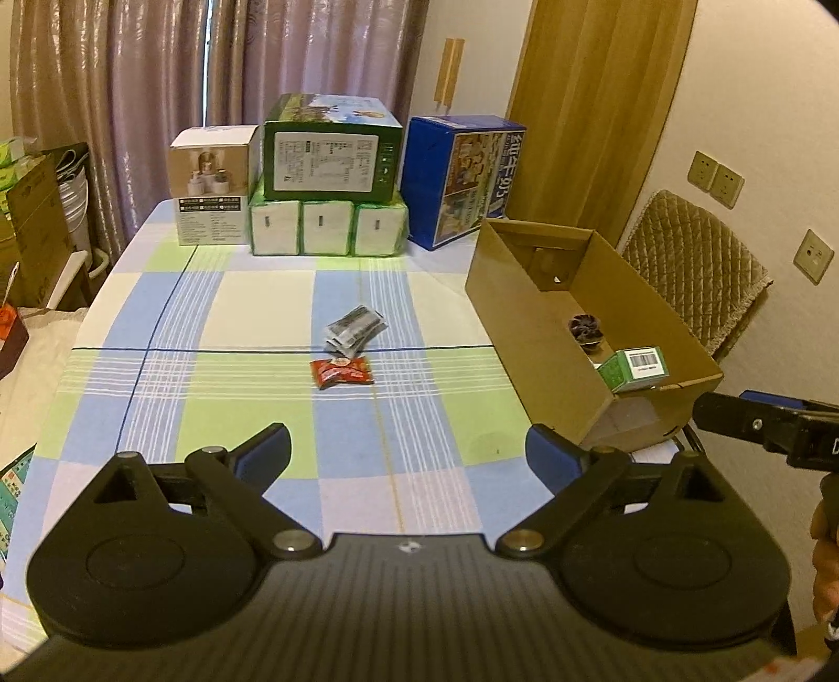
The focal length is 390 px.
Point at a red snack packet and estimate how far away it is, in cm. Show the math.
Position in the image: (342, 371)
Edge pixels: (312, 375), (369, 369)
Size in pixels = √((369 − 312)² + (375 − 369)²) = 57 px
True size ≈ 6.8 cm
Distance = focal length × true size / size in pixels = 390 × 6.8 / 57 = 46.5 cm
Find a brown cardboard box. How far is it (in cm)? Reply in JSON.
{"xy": [530, 336], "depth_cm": 43.6}
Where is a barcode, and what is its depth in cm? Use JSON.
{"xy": [645, 359], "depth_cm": 30.0}
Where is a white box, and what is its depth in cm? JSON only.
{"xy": [212, 187], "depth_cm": 53.5}
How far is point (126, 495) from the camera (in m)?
0.071
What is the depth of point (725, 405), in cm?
15.4
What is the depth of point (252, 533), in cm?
6.0
